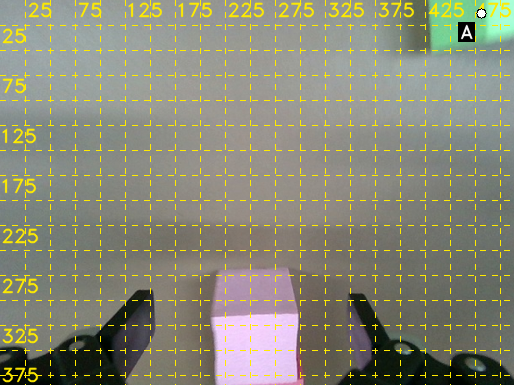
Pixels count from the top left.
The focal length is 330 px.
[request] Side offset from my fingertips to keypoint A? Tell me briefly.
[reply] For keypoint A: 13.3 cm right.
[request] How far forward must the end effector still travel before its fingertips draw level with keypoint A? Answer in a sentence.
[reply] I'd say 4.1 cm.
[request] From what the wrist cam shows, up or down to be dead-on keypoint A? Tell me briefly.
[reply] Up, in the image.
